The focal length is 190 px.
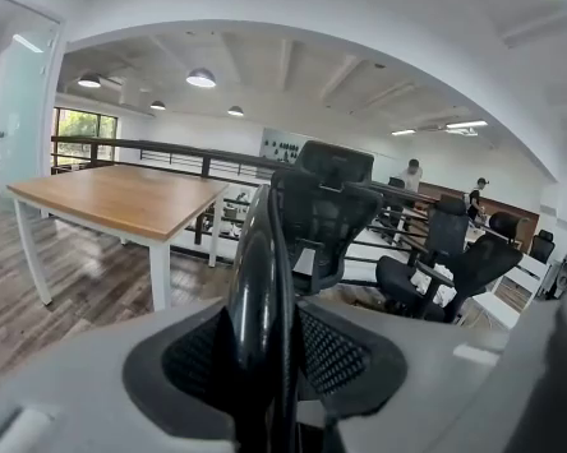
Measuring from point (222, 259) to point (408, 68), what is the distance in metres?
2.53

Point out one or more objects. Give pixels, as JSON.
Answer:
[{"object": "glossy black backrest", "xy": [261, 303]}]

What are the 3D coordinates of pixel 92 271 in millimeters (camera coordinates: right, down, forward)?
(-1446, 395, 1071)

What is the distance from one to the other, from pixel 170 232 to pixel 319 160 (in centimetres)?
62.3

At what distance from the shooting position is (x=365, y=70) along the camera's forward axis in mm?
3684

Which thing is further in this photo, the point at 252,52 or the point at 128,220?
the point at 252,52

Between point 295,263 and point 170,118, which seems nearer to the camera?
point 295,263

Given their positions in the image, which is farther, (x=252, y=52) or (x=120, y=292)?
(x=252, y=52)

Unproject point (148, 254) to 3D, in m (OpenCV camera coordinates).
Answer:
(-1.218, 0.286, 1.520)

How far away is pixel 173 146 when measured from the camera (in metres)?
1.45

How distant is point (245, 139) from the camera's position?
226.60 inches

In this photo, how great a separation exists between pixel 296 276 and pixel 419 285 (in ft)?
2.76

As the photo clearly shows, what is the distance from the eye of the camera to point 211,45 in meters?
3.08

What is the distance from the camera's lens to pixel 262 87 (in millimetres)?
5054

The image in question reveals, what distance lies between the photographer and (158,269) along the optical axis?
0.57 metres

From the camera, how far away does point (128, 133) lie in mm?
4974

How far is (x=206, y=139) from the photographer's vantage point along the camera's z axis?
5.56 metres

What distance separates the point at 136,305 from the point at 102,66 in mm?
6189
